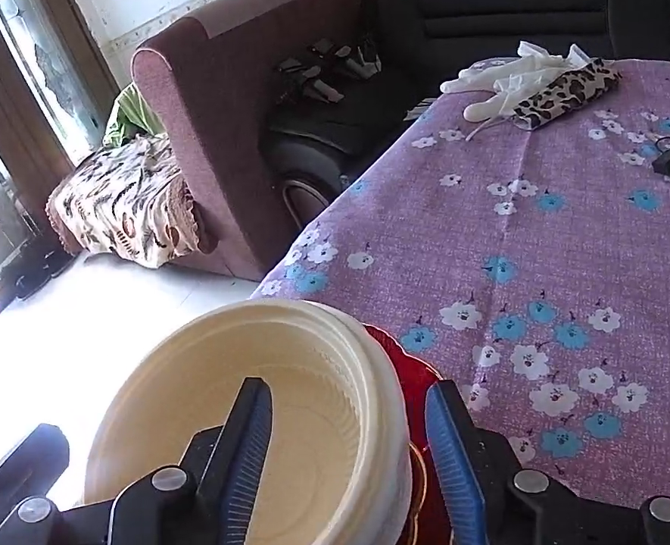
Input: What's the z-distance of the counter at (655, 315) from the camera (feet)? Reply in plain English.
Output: Roughly 0.8 ft.
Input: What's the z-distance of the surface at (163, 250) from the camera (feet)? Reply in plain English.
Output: Maybe 5.7 ft.
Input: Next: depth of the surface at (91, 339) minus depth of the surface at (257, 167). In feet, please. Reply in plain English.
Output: 1.3 ft behind.
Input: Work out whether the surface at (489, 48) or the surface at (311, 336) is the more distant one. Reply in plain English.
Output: I'd go with the surface at (489, 48).
